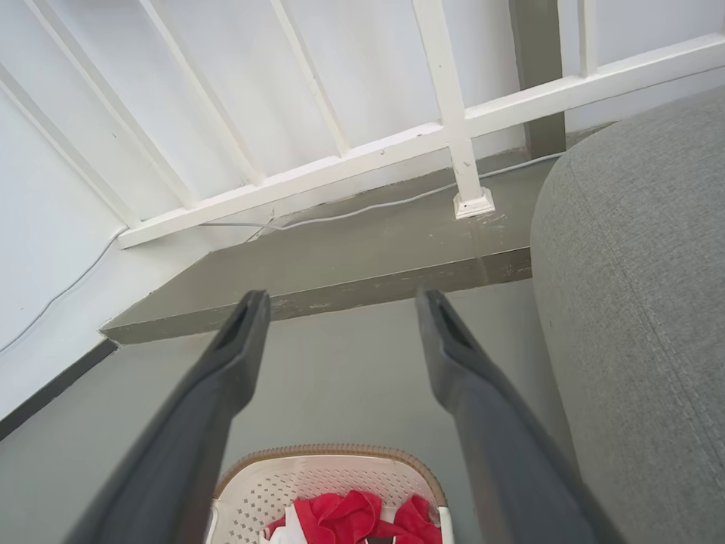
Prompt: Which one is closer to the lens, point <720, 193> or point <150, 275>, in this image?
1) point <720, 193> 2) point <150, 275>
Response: 1

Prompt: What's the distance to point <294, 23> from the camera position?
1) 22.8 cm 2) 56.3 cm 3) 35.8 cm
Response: 2

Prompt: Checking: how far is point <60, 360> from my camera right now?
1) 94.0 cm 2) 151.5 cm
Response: 1

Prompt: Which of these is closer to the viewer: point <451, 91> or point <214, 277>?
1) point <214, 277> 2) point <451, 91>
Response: 2

